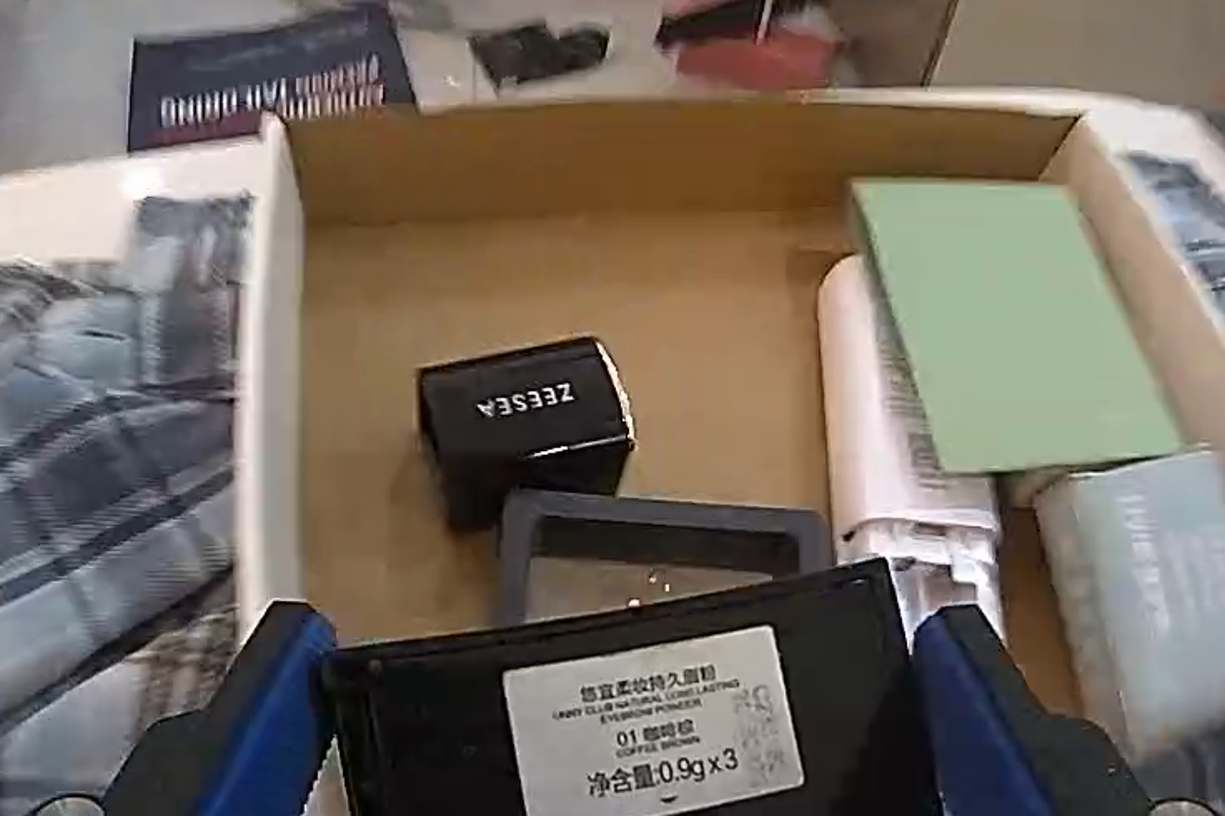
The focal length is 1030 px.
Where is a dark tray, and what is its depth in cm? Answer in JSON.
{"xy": [653, 540], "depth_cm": 21.2}
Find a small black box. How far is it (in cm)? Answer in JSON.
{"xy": [521, 413], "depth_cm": 20.9}
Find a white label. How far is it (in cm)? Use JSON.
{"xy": [634, 751], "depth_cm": 10.3}
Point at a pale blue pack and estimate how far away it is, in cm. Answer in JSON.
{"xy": [1157, 577], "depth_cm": 20.5}
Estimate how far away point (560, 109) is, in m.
0.254
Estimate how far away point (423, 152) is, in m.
0.255
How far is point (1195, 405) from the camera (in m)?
0.246
